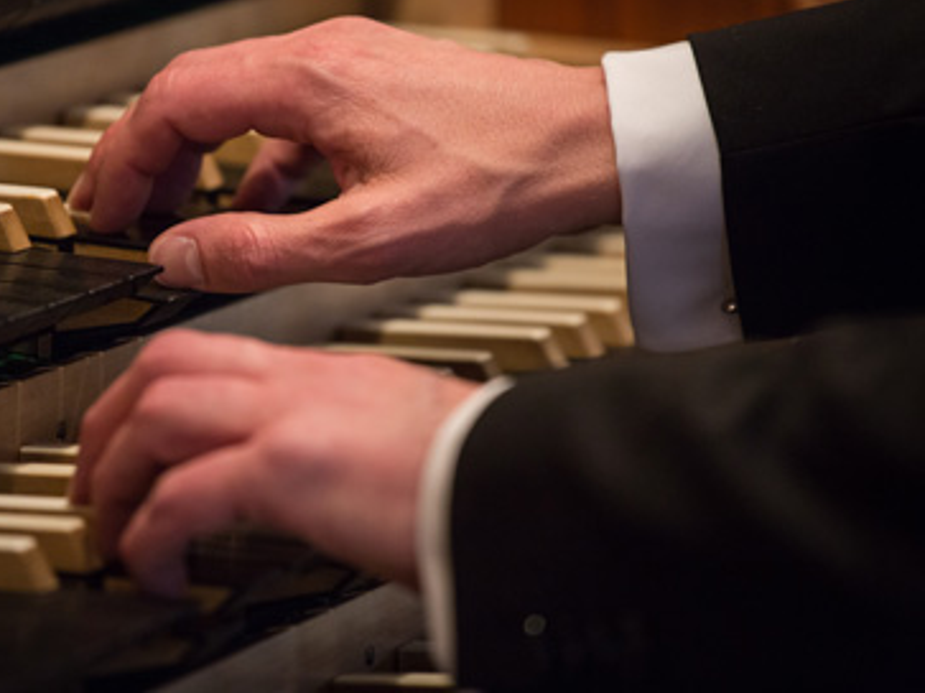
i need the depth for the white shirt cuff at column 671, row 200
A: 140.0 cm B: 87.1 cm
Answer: B: 87.1 cm
